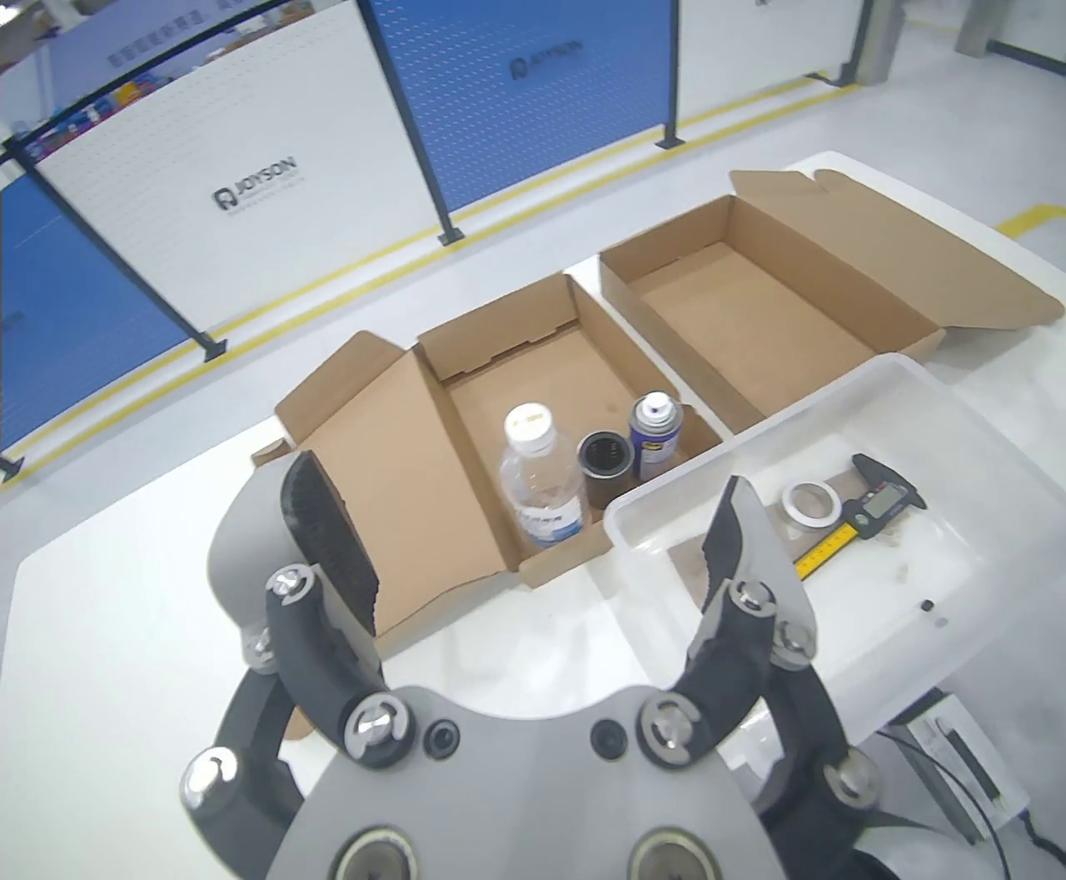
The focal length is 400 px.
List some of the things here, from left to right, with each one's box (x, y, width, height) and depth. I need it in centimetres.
white partition panel: [41, 3, 395, 325]; 173.8 cm
open cardboard box: [276, 274, 401, 378]; 42.7 cm
blue partition panel: [371, 0, 299, 211]; 187.8 cm
clear plastic bottle: [500, 402, 88, 146]; 27.5 cm
black cylindrical can: [578, 431, 57, 79]; 37.6 cm
open cardboard box: [601, 171, 463, 261]; 50.5 cm
translucent plastic bin: [605, 354, 461, 388]; 31.0 cm
blue spray can: [630, 392, 53, 90]; 32.8 cm
white tape roll: [781, 480, 61, 50]; 36.0 cm

